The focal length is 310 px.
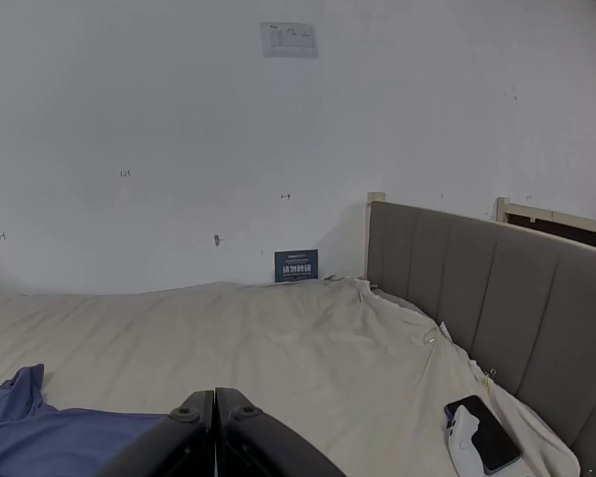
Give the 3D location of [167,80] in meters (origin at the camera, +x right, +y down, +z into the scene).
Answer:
(-0.459, -0.610, 1.000)

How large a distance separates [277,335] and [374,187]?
0.78 meters

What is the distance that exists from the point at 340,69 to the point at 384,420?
1.20 meters

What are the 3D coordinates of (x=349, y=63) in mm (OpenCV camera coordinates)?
(247, -712, 1155)

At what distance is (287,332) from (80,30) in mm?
1383

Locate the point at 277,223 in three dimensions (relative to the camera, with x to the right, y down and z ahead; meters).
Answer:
(-0.079, -0.057, 1.194)

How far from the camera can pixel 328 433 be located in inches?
16.99

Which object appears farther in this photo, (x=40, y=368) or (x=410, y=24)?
(x=410, y=24)

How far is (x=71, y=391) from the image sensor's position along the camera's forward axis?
441mm

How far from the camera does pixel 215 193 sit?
1118mm

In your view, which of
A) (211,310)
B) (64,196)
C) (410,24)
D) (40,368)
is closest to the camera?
(40,368)

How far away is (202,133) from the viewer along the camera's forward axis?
1.07m

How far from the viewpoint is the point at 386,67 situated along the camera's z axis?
1192 mm

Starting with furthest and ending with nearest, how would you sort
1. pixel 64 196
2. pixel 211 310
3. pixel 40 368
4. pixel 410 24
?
pixel 410 24, pixel 64 196, pixel 211 310, pixel 40 368

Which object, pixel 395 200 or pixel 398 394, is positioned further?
pixel 395 200

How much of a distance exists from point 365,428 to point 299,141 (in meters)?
0.99

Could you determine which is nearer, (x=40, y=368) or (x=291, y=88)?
(x=40, y=368)

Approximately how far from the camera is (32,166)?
905 millimetres

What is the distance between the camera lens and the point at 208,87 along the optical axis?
3.426 ft

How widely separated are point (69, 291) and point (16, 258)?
30.8cm

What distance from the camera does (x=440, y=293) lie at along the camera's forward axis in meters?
0.73

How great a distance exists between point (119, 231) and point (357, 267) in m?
0.98

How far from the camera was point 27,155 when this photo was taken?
2.918 ft
